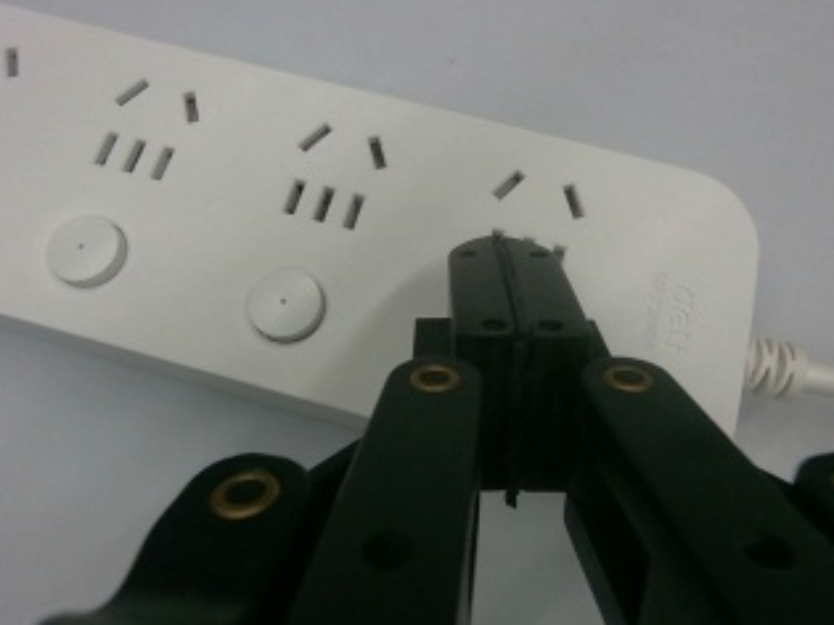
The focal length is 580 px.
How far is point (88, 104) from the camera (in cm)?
12.3
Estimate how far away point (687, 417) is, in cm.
6.9
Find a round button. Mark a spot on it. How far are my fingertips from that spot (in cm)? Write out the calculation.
Where the fingertips would meet: pixel (512, 328), depth ≈ 11.2 cm
Round button: pixel (287, 297), depth ≈ 11.1 cm
Ahead = object depth − fingertip depth = 11.1 − 11.2 = -0.1 cm
Right of the fingertips ≈ -4.3 cm
Down from the fingertips ≈ -0.6 cm
Distance = √(ahead² + right² + down²) = √((-0.1)² + (-4.3)² + (-0.6)²) = 4.3 cm
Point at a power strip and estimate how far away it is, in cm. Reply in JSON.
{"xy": [197, 207], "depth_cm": 11.7}
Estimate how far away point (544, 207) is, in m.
0.119
